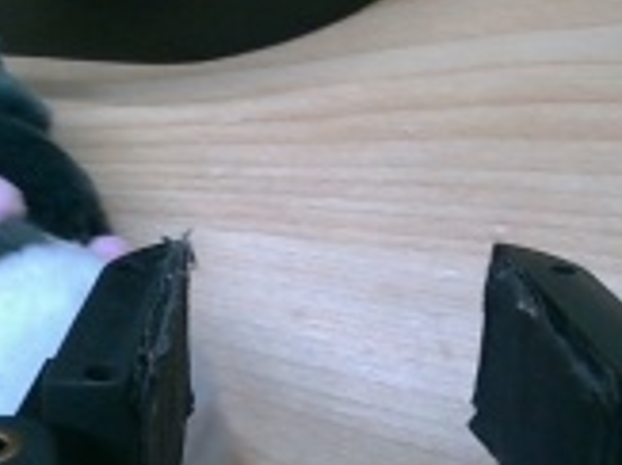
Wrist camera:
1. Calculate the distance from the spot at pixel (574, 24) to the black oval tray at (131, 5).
The distance separating the spot at pixel (574, 24) and the black oval tray at (131, 5) is roughly 10.2 cm.
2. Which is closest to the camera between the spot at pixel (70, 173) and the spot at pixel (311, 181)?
Of the spot at pixel (70, 173) and the spot at pixel (311, 181), the one in front from the camera's view is the spot at pixel (70, 173).
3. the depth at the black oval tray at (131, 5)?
The black oval tray at (131, 5) has a depth from the camera of 20.0 cm.
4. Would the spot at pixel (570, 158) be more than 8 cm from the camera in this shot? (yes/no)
yes
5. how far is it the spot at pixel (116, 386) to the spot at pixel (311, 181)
A straight line from the spot at pixel (116, 386) to the spot at pixel (311, 181) would be 11.2 cm long.
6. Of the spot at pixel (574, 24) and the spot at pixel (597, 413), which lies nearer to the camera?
Between the spot at pixel (574, 24) and the spot at pixel (597, 413), the lens is nearest to the spot at pixel (597, 413).
